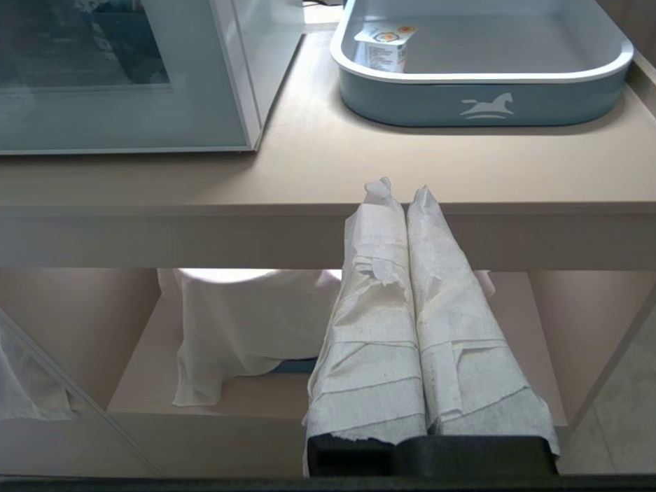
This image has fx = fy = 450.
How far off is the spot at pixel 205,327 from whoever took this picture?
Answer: 31.1 in
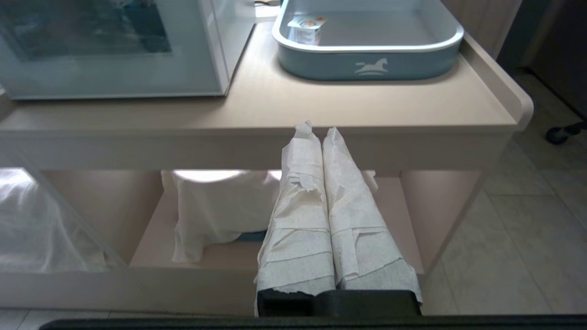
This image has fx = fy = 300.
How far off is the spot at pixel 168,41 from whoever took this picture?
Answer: 17.2 in
